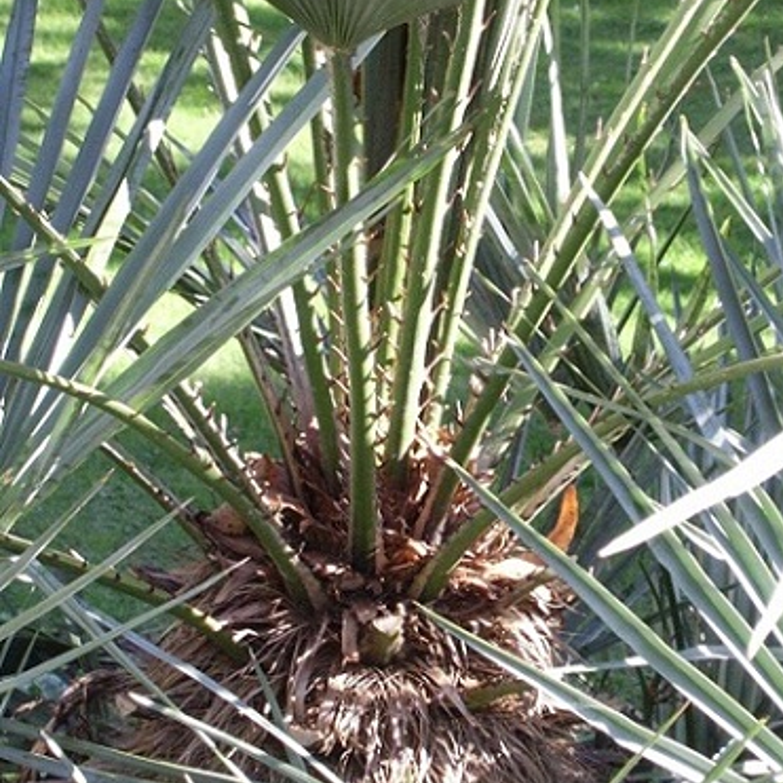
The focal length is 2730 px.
Could you tell me how long the fibrous brown husk is in the real world?
a: 0.3 m
b: 0.6 m
c: 0.2 m
d: 0.1 m
Answer:
a
Range to the fibrous brown husk?
a: 1.8 m
b: 0.9 m
Answer:
a
